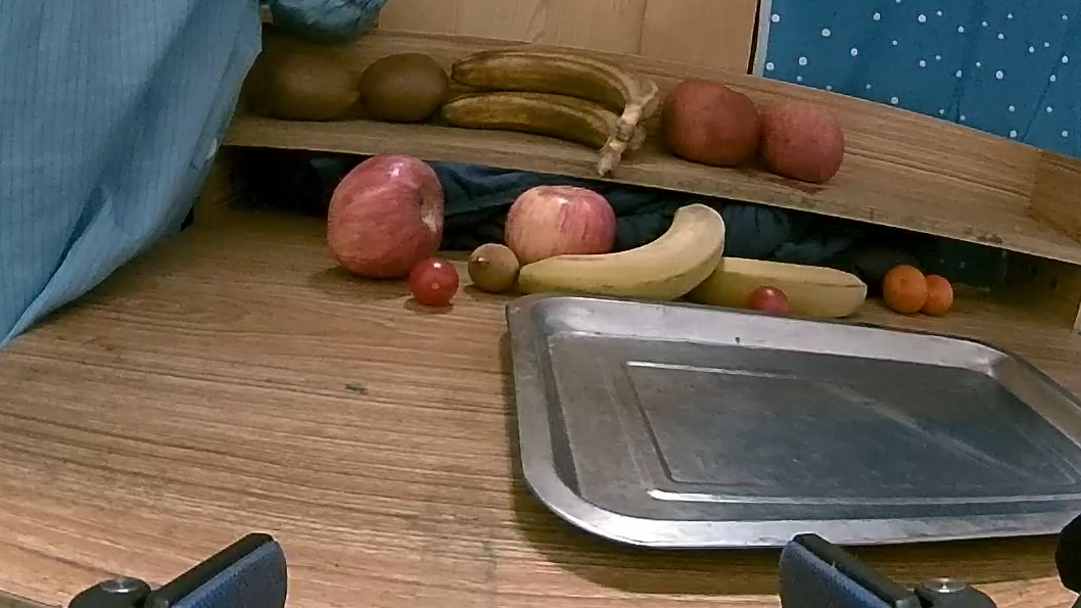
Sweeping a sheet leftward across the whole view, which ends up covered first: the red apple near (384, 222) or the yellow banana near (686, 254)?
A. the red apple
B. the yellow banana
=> B.
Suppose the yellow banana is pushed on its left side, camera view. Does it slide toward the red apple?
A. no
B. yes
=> A.
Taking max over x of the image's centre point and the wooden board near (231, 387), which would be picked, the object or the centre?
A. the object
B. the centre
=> B.
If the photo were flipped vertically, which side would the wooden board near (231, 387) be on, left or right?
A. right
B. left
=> B.
